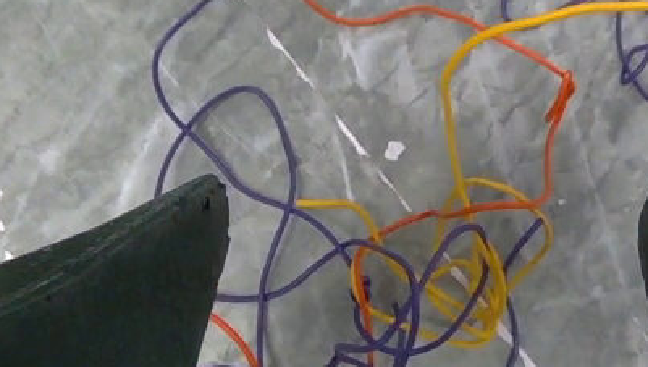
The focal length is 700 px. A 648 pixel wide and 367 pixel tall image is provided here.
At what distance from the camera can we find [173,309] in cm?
13.1

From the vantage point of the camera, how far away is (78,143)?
248 mm

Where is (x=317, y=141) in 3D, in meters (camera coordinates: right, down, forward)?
(-0.001, -0.015, 0.242)

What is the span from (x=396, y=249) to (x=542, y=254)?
4.9 cm

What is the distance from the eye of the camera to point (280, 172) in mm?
242

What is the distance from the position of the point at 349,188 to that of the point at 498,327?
6.8cm

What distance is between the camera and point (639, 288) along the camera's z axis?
228 mm

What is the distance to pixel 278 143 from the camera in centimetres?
24.3

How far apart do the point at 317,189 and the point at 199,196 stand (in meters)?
0.103

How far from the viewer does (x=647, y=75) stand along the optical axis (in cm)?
23.6

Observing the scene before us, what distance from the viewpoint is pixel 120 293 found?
0.366 feet

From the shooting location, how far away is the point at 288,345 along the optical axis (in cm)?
23.5

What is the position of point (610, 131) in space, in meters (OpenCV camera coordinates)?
(0.101, -0.018, 0.235)

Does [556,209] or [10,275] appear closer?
[10,275]

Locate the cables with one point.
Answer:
(425, 278)

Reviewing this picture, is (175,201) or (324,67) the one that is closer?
(175,201)

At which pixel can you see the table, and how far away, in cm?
[21,12], 25.5 cm

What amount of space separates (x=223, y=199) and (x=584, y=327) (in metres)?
0.139
